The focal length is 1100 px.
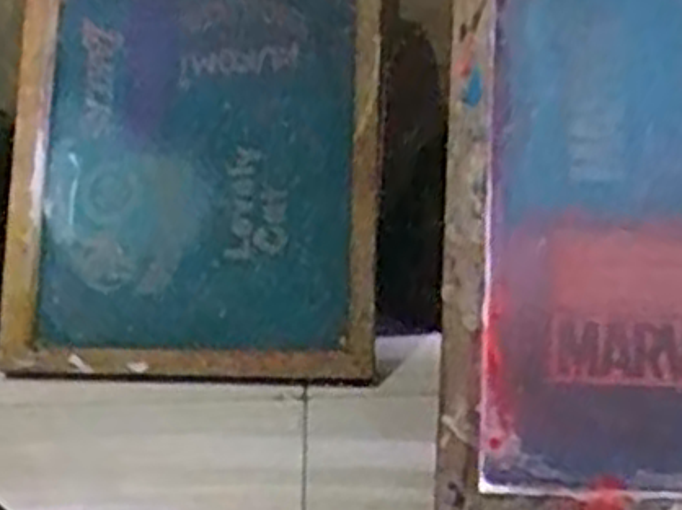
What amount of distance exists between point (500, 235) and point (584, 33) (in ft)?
0.625

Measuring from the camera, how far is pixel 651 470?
3.089 ft

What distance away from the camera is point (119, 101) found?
4.502 feet

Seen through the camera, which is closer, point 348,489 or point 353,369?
point 348,489

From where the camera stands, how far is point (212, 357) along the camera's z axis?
4.135 ft

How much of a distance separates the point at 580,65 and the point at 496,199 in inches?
5.42

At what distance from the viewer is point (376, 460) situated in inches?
42.78

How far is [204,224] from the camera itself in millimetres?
1330

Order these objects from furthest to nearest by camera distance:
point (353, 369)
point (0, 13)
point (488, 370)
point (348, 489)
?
point (0, 13)
point (353, 369)
point (348, 489)
point (488, 370)

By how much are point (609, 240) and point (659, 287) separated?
6.3 centimetres

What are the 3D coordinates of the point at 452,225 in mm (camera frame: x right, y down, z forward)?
(98, -26, 970)

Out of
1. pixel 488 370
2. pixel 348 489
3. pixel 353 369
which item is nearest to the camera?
pixel 488 370

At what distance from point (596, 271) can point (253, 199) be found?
497mm

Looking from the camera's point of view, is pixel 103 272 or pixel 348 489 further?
pixel 103 272

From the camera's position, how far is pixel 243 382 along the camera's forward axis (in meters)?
1.261

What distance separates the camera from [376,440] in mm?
1123

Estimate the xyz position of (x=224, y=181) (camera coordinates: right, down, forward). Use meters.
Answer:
(-0.142, -0.089, 1.330)

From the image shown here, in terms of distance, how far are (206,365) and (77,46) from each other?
455mm

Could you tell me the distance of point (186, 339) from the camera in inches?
51.43

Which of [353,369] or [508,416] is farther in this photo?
[353,369]

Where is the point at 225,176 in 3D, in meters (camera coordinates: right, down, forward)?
(-0.140, -0.095, 1.332)

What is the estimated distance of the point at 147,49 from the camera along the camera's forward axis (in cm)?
138.0

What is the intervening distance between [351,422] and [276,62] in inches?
18.05
